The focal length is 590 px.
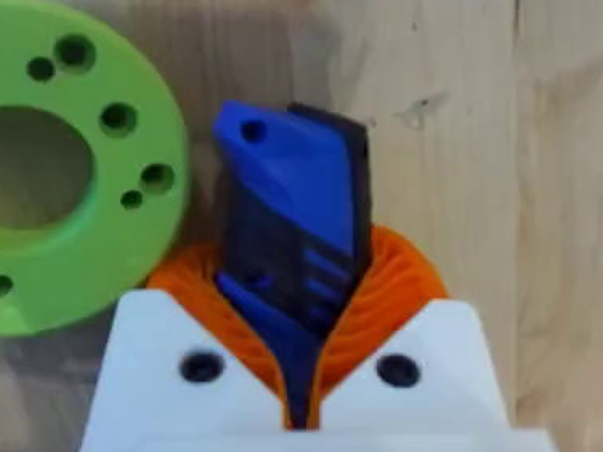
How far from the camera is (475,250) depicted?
0.791 ft

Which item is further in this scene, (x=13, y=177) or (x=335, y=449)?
(x=13, y=177)

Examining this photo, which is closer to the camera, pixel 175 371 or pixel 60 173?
pixel 175 371

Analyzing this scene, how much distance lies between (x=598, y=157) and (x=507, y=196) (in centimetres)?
5.0

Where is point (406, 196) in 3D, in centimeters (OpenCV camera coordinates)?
(3.9, -1.1, 21.8)

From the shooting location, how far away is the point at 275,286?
0.167 m

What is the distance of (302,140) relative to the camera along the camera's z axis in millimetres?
160

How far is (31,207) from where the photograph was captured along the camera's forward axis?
0.525 feet

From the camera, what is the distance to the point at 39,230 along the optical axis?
0.522 feet

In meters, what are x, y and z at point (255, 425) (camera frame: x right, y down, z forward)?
(-0.010, 0.043, 0.127)

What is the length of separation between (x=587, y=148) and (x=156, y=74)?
18.8 centimetres

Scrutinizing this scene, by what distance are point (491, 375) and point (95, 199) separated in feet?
0.352

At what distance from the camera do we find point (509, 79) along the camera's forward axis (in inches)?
8.73

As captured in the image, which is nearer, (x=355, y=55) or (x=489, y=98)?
(x=355, y=55)

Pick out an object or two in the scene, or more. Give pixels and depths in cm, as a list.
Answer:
- screwdriver (291, 238): 16.4 cm

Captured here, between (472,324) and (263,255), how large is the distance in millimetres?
59

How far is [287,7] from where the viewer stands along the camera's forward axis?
0.178m

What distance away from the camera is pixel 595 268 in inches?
10.89
